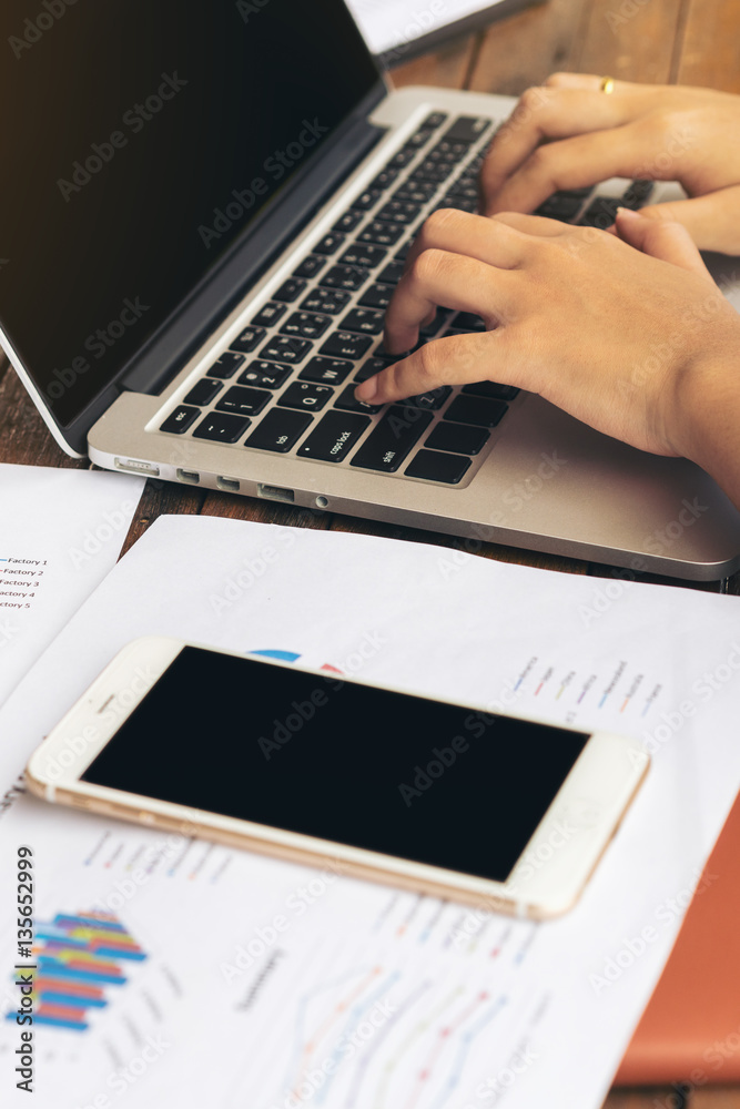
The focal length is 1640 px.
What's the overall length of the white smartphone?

156 mm

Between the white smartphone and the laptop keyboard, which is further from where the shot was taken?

the laptop keyboard

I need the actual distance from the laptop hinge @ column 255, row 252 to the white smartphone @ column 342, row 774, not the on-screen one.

269 mm

